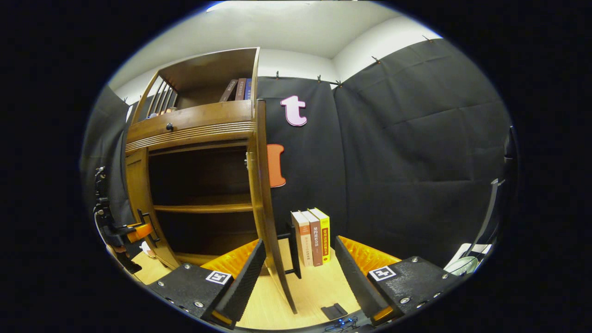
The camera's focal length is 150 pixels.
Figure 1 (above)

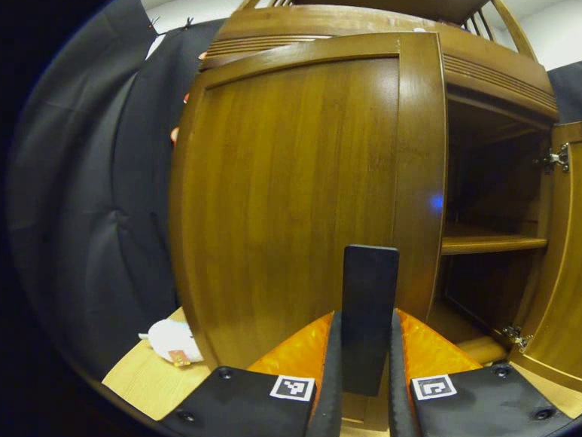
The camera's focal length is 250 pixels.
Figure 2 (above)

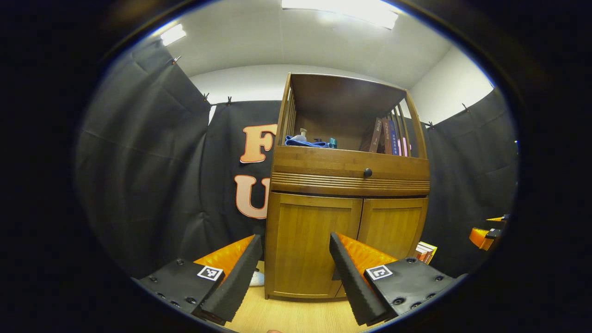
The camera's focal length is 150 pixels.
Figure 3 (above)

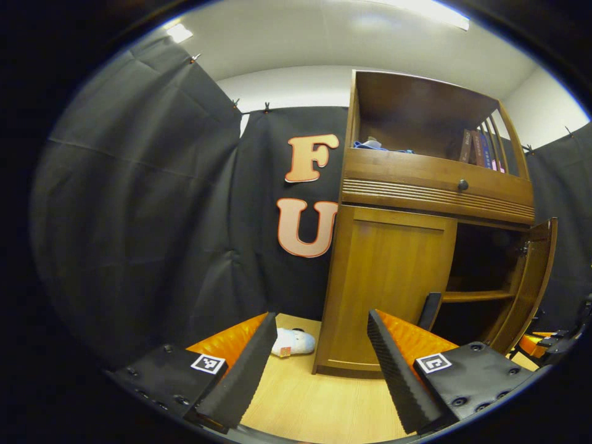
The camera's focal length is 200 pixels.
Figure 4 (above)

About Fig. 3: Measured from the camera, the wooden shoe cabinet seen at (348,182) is 16.7 in away.
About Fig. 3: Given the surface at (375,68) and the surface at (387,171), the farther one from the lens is the surface at (375,68).
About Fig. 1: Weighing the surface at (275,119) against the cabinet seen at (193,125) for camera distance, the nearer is the cabinet seen at (193,125).
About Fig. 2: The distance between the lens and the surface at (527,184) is 10.5 in.
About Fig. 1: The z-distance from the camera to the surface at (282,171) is 41.7 in.
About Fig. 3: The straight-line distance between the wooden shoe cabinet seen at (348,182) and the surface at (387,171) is 5.9 in.
